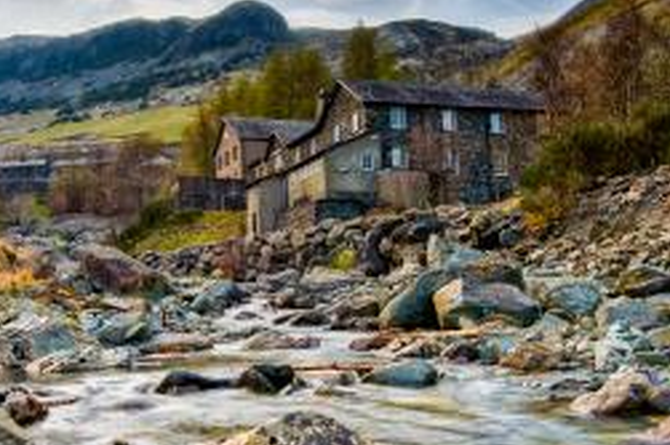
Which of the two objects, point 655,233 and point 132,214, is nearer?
point 655,233

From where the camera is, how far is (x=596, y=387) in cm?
1085

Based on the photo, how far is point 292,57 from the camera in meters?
80.2

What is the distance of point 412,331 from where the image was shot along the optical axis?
56.9 ft

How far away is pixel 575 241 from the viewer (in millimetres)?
25314

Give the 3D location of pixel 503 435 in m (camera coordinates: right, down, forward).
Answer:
(1.84, 2.38, 8.75)

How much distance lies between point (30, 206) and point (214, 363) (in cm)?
5968

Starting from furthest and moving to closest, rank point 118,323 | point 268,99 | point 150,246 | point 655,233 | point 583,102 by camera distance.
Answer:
point 268,99
point 150,246
point 583,102
point 655,233
point 118,323

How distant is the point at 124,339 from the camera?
1709cm

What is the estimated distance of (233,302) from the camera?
27.4m

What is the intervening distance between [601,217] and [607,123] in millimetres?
5118

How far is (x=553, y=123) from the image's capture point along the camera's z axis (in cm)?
4470

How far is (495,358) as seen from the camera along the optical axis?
539 inches

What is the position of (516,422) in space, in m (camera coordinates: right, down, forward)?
(2.13, 2.39, 9.36)

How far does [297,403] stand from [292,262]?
25783 mm

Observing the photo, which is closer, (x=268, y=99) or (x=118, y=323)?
(x=118, y=323)

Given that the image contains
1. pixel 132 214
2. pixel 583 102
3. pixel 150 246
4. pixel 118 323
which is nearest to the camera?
pixel 118 323

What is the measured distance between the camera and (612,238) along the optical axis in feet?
79.6

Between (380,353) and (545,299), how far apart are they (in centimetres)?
448

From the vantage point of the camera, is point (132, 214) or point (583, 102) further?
point (132, 214)

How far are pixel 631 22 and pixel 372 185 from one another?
52.8 ft

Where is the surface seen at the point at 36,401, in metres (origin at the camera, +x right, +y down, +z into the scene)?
(-3.84, 2.30, 9.68)

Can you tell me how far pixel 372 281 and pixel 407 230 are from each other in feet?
11.9
